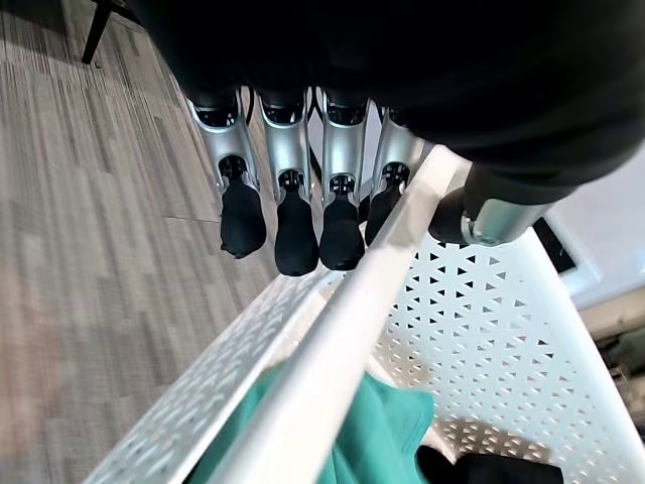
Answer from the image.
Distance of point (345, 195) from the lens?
0.123 m
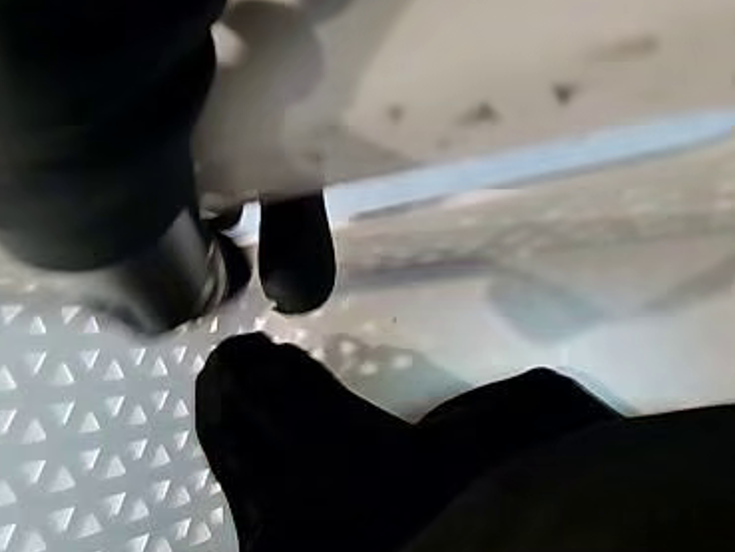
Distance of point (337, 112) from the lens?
0.103 m
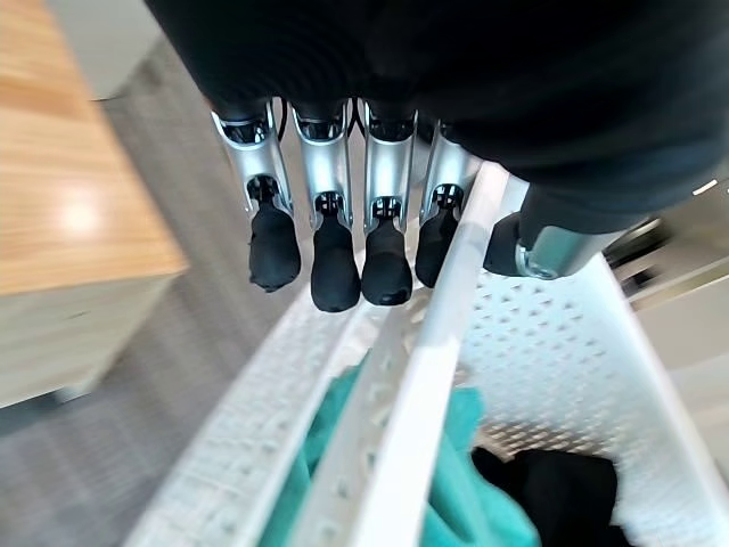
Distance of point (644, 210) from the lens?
0.066 m
